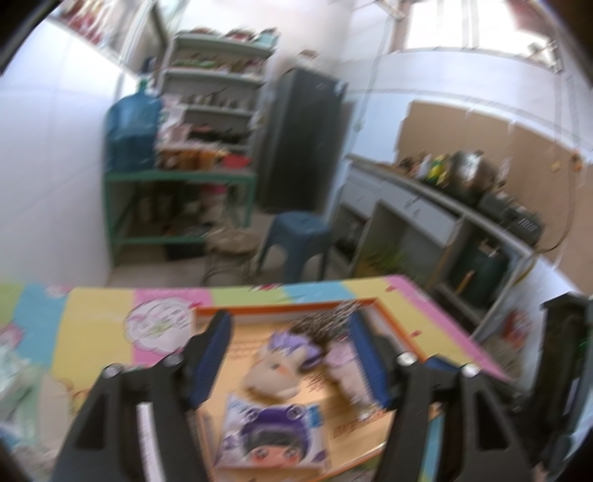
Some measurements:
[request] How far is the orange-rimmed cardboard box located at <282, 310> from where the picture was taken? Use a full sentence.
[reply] The orange-rimmed cardboard box located at <282, 310> has a depth from the camera of 321 millimeters.
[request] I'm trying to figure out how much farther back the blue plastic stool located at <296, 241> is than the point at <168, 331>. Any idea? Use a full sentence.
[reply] With the point at <168, 331> set to zero depth, the blue plastic stool located at <296, 241> sits at 819 millimeters.
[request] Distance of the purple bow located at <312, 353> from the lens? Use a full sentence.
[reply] From where the picture was taken, the purple bow located at <312, 353> is about 254 millimeters away.
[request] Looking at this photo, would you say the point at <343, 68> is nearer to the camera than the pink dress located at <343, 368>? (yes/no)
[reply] no
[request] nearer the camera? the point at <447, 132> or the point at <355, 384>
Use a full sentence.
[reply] In this photo, of the point at <447, 132> and the point at <355, 384>, the one closer to the camera is the point at <355, 384>.
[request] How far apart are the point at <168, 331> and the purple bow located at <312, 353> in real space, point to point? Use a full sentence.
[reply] The straight-line distance between the point at <168, 331> and the purple bow located at <312, 353> is 190 millimeters.
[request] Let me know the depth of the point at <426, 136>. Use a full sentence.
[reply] The range from the camera to the point at <426, 136> is 1326 millimeters.
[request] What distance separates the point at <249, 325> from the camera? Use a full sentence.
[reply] The point at <249, 325> sits 308 millimeters from the camera.
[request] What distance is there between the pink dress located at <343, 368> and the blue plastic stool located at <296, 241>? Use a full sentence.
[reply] The actual distance between the pink dress located at <343, 368> and the blue plastic stool located at <296, 241> is close to 867 millimeters.
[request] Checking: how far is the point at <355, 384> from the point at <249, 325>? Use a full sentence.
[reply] The distance from the point at <355, 384> to the point at <249, 325> is 167 millimeters.
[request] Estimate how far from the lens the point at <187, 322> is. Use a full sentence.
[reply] The point at <187, 322> appears at a camera distance of 285 millimeters.
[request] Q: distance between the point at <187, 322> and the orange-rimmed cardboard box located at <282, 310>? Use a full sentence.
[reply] The orange-rimmed cardboard box located at <282, 310> lies at a distance from the point at <187, 322> of about 138 millimeters.
